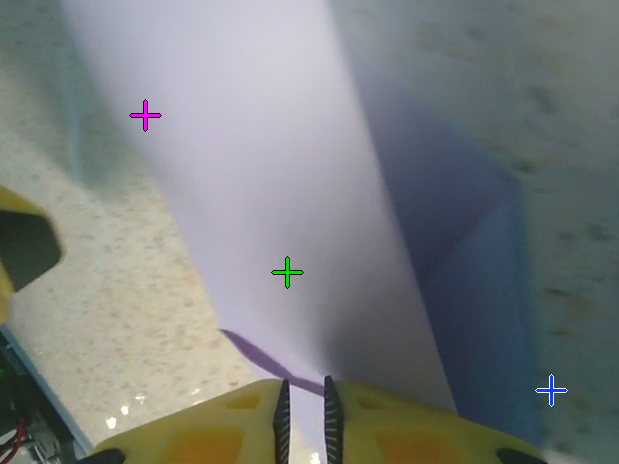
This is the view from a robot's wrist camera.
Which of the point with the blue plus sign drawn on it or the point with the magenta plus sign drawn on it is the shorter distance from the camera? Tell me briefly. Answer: Pretty sure it's the point with the blue plus sign drawn on it.
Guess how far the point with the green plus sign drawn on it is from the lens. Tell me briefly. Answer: It's 12 cm away.
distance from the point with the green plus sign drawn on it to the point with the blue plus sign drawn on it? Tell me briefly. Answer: I get 6 cm.
